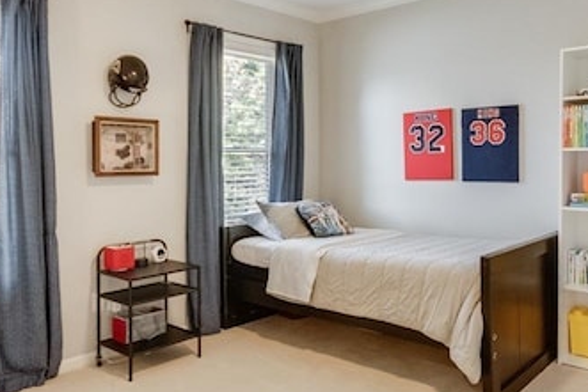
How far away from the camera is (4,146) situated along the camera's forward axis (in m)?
3.35

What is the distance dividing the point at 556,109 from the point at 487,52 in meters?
0.67

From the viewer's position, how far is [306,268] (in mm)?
3756

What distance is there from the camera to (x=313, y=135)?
17.2 ft

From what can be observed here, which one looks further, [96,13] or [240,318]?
[240,318]

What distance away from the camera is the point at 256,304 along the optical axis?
4.29m

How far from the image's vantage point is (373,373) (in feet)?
11.3

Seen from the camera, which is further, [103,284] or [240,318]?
[240,318]

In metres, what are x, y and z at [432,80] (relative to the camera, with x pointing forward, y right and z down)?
(4.44, 1.04, -0.85)

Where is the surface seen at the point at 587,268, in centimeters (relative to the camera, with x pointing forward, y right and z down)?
(338, 176, 43)

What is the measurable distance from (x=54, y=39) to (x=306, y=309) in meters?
2.18

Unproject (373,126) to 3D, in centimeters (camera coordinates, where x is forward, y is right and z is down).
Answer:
(487, 66, -55)

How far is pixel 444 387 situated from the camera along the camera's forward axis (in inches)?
124

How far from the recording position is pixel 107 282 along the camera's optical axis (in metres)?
3.83

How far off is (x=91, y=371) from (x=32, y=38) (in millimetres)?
1935

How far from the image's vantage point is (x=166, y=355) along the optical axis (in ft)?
12.7

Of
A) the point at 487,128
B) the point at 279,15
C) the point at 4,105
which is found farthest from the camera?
the point at 279,15

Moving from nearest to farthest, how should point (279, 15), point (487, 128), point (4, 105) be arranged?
point (4, 105)
point (487, 128)
point (279, 15)

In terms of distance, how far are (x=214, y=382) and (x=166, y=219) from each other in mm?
1266

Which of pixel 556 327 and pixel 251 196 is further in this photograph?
pixel 251 196

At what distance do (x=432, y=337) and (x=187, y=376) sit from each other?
4.79 feet

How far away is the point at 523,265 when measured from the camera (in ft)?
10.2

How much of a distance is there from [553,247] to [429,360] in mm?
1039
